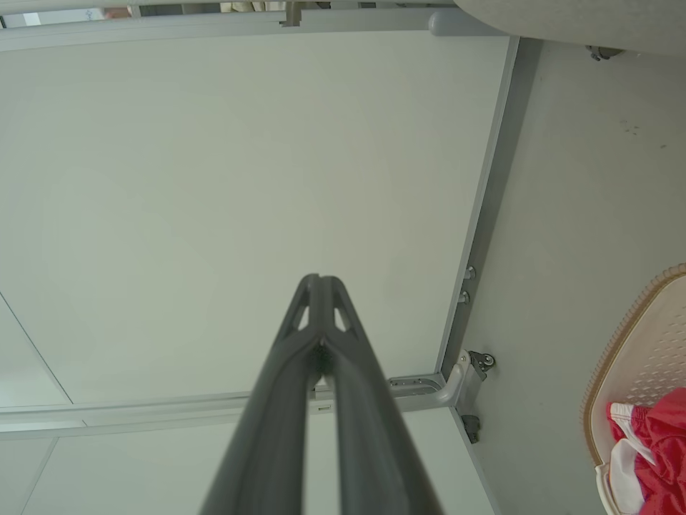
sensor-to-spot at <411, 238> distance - 881mm
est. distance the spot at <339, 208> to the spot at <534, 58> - 485mm
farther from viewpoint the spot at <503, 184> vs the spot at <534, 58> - the spot at <503, 184>
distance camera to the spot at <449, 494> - 856mm
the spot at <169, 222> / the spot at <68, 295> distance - 348mm
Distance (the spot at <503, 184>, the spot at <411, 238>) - 244mm
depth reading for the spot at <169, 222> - 761mm
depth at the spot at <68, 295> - 816mm
